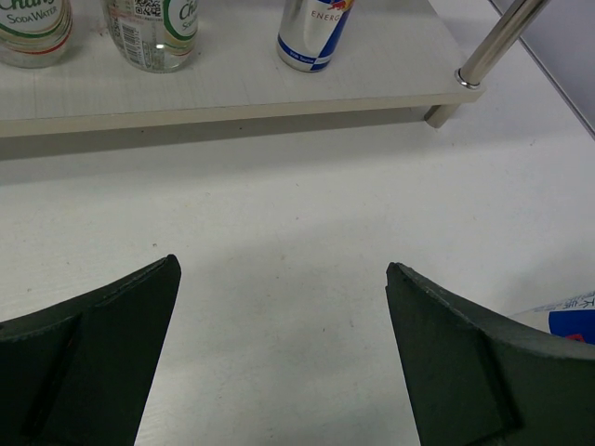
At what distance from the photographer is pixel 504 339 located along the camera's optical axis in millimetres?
72

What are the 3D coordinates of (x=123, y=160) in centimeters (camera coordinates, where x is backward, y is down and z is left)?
(-31.4, -5.6, 15.0)

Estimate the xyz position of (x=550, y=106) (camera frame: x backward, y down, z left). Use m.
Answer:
(-0.524, -0.173, -0.371)

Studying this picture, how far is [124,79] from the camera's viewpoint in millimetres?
272

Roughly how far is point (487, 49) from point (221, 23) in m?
0.254

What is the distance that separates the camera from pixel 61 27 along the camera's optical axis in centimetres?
24.5

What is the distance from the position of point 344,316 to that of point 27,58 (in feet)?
0.978

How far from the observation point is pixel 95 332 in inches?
3.52

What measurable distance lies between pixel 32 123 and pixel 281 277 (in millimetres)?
208

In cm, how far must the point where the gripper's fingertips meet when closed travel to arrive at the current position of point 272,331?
14.7

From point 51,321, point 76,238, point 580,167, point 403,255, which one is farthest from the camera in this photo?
point 580,167

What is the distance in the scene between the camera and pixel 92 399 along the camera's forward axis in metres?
0.088

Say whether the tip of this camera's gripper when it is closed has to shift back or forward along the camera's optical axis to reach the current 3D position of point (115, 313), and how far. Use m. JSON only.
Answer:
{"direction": "back", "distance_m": 0.050}

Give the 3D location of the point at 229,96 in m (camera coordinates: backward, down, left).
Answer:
(-0.291, -0.104, 0.054)

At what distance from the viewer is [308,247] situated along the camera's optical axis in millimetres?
321

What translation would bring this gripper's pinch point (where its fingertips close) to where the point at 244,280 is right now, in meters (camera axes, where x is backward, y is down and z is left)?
(-0.144, 0.026, 0.035)

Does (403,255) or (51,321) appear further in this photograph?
(403,255)

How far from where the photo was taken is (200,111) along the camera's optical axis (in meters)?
0.280

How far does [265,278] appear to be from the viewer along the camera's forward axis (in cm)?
29.8

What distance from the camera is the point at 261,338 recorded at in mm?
276

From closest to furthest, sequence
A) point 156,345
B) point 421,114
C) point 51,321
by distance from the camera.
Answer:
point 51,321 → point 156,345 → point 421,114

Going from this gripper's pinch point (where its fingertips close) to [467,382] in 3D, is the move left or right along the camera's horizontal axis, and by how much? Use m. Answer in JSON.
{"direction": "right", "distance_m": 0.043}

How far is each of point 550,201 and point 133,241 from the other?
0.459m

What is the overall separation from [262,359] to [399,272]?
17.1cm

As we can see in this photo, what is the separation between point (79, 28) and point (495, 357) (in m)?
0.348

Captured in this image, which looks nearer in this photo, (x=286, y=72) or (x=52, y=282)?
(x=52, y=282)

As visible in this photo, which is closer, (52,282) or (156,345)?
(156,345)
